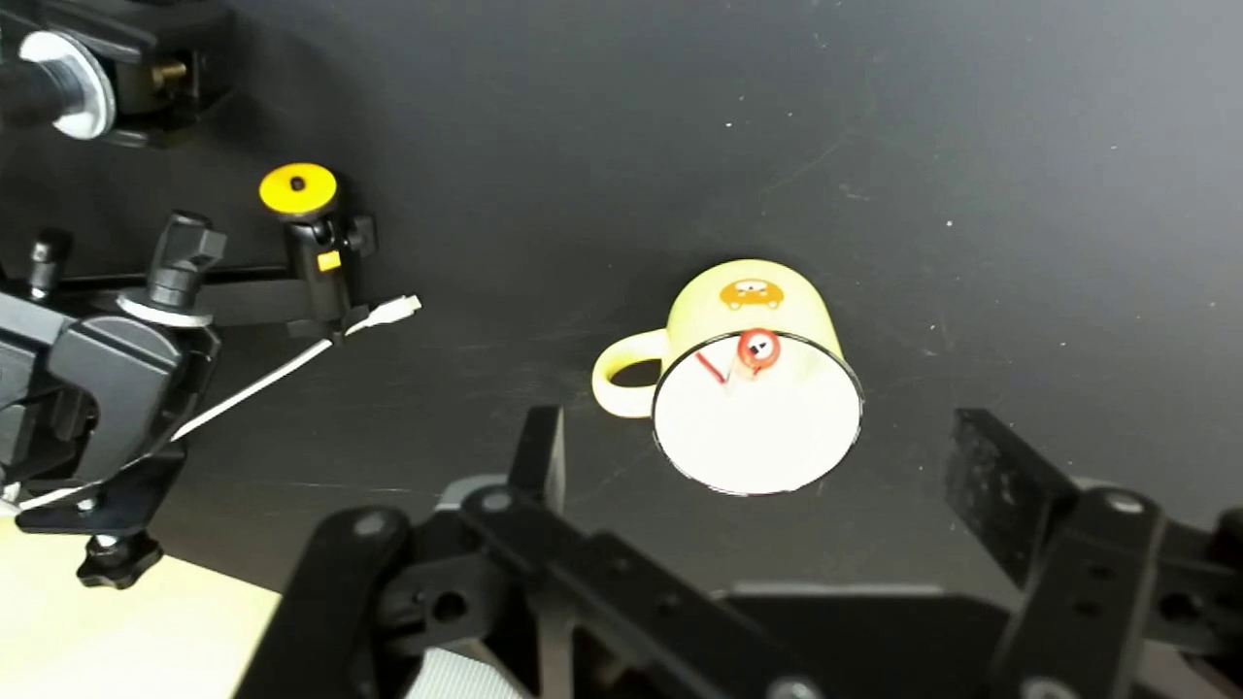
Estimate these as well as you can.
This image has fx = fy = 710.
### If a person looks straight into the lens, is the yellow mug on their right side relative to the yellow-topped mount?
No.

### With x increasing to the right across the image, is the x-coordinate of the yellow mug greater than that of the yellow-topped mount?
Yes.

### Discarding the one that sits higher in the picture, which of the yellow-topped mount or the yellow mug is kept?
The yellow mug.

